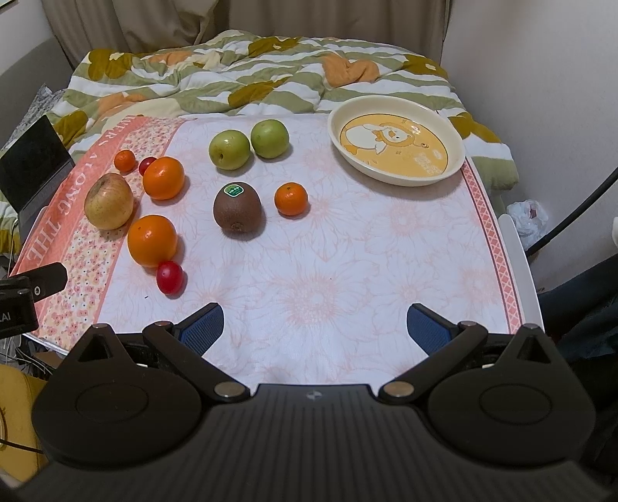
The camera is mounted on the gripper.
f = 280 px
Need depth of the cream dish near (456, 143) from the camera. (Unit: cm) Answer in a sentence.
In this image, the depth of the cream dish near (456, 143) is roughly 37.8 cm.
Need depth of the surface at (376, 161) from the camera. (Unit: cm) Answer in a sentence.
In this image, the depth of the surface at (376, 161) is roughly 37.8 cm.
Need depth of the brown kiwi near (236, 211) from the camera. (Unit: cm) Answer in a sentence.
In this image, the depth of the brown kiwi near (236, 211) is roughly 28.9 cm.
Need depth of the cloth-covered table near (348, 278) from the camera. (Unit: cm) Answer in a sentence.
In this image, the depth of the cloth-covered table near (348, 278) is roughly 29.0 cm.
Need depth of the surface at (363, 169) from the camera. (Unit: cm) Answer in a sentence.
In this image, the depth of the surface at (363, 169) is roughly 34.2 cm.
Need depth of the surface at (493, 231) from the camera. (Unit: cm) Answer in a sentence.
In this image, the depth of the surface at (493, 231) is roughly 30.6 cm.
